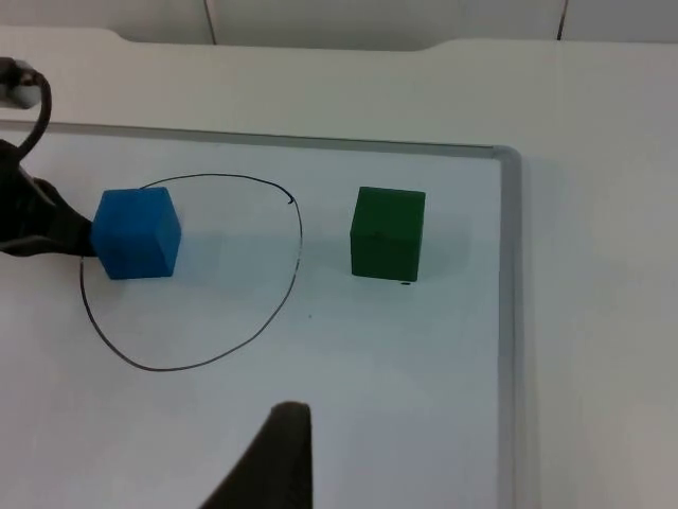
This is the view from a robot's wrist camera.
The camera sees the blue cube at x=136, y=234 at a depth of 46.6 cm.
The camera sees the green cube at x=389, y=234 at a depth of 45.0 cm.
To fit around the green cube at x=389, y=234, the fingers should spread 5.0 cm.
The blue cube at x=136, y=234 has a width of 7.1 cm.
The blue cube at x=136, y=234 lies at a distance from the green cube at x=389, y=234 of about 18.2 cm.
